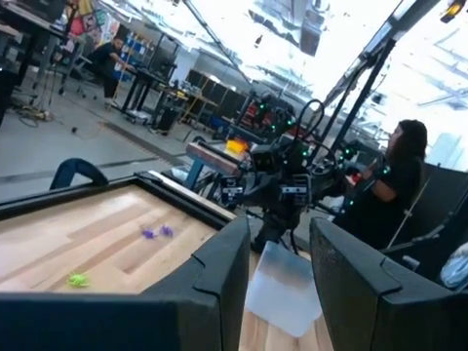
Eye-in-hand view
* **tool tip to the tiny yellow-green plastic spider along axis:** 9.3 in
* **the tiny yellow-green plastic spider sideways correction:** left: 9.3 in
